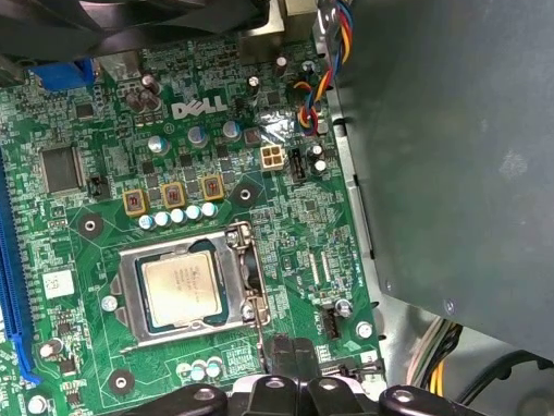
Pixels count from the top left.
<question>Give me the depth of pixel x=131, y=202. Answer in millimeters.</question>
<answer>201 millimeters</answer>
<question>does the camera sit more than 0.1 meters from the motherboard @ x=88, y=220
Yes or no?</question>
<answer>yes</answer>
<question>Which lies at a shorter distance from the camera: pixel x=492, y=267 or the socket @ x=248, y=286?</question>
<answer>pixel x=492, y=267</answer>
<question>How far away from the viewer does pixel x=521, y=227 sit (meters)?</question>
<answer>0.102 meters</answer>
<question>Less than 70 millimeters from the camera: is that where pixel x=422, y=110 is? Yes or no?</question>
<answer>no</answer>
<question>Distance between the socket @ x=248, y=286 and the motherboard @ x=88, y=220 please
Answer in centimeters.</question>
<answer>8.3 centimeters</answer>
